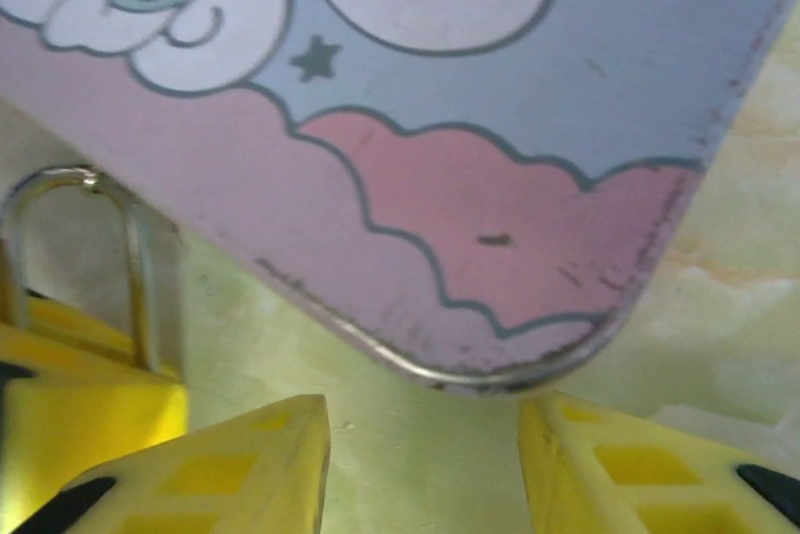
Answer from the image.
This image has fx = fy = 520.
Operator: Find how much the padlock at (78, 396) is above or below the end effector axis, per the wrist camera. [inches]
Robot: 0.6 in up
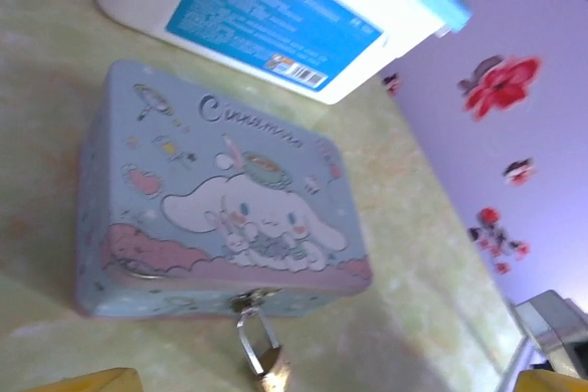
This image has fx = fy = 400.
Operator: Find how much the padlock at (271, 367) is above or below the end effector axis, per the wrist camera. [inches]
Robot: 4.9 in down
